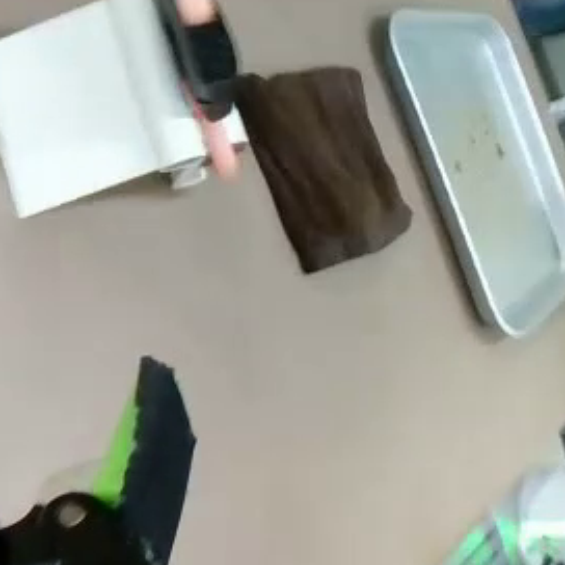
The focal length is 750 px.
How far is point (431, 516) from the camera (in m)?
0.591
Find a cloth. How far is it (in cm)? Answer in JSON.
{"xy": [337, 198], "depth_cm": 59.4}
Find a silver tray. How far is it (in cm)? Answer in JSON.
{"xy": [472, 115], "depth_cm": 89.0}
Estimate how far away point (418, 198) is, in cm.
73.4
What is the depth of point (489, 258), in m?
0.811
